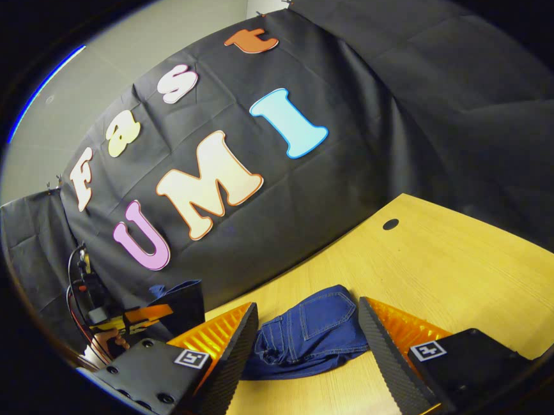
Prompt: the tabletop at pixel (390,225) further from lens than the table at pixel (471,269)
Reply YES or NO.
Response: YES

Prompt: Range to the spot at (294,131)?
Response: 69.1 cm

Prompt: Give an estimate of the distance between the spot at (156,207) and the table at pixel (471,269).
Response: 100.6 cm

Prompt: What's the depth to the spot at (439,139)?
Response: 61.4 cm

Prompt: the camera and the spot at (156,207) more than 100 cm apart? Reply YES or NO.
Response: NO

